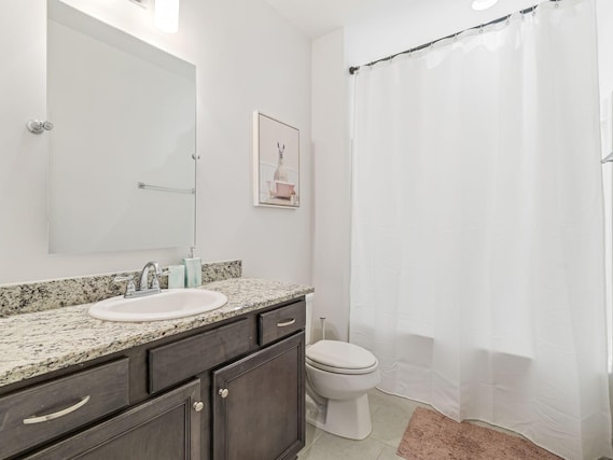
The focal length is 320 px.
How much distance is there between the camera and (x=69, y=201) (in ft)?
3.77

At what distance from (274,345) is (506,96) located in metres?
1.79

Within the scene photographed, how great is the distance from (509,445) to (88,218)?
227 centimetres

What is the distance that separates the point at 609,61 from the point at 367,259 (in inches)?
71.1

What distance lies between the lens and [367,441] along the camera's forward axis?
5.56 feet

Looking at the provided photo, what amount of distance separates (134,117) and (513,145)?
192 cm

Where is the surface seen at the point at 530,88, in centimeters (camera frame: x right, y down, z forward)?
(120, -76, 174)

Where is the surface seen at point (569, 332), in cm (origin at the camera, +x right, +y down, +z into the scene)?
(131, 51, 162)

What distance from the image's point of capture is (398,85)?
2151 mm

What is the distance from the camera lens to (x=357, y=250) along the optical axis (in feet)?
7.53

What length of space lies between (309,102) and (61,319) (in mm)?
2057

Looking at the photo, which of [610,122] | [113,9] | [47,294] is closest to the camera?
[47,294]

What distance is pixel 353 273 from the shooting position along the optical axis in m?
2.32

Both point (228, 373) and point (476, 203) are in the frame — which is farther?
point (476, 203)

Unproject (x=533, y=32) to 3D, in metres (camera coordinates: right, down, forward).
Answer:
(1.20, -1.05, 1.71)

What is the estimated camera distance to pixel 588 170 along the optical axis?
159 cm

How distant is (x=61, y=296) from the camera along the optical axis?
1.10m

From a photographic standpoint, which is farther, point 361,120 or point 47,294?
point 361,120

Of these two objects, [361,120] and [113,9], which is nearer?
[113,9]

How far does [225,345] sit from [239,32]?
1706 mm

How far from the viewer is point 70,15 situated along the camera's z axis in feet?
3.75

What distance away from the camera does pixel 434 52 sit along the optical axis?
203 cm

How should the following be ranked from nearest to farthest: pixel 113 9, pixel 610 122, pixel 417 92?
1. pixel 113 9
2. pixel 610 122
3. pixel 417 92
